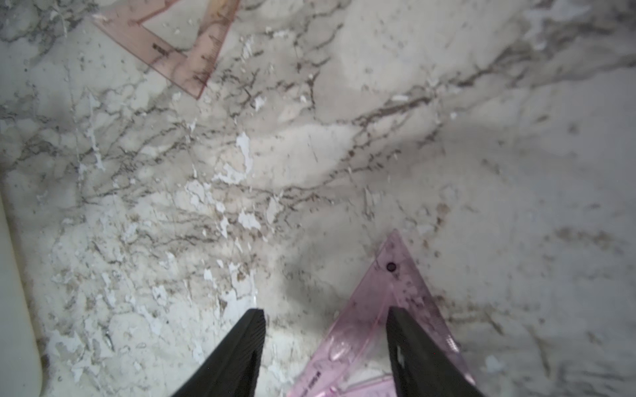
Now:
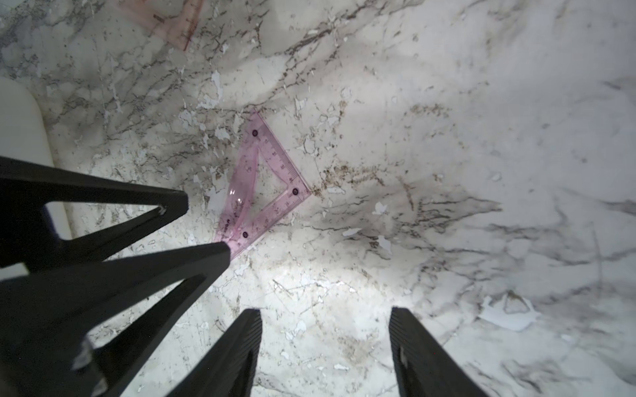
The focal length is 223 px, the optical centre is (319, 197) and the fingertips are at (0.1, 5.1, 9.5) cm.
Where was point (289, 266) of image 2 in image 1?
out of view
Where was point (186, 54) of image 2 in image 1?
[200, 103]
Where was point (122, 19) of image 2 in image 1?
[106, 43]
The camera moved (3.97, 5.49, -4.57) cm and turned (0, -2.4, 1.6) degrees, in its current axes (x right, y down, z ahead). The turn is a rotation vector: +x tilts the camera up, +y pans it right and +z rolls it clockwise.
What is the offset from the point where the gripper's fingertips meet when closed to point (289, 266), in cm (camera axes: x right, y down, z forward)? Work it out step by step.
Match in image 1: out of view, so can't triangulate
Depth ≈ 15.3 cm
Right of the camera ≈ -2.1 cm
Down from the camera ≈ 4.5 cm
Offset = (right, down, depth) − fingertips = (-2.1, 4.5, 15.3) − (0.1, 5.1, 9.5) = (-2.2, -0.6, 5.8) cm
Between the fingers? no
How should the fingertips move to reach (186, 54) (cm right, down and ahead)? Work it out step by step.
Match in image 1: (200, 103)
Lens distortion: small, but non-square pixels can throw off triangulation
Depth ≈ 16.4 cm
Right of the camera ≈ -9.8 cm
Down from the camera ≈ -9.8 cm
Offset = (right, down, depth) − fingertips = (-9.8, -9.8, 16.4) − (0.1, 5.1, 9.5) = (-9.9, -14.9, 6.9) cm
Between the fingers? no
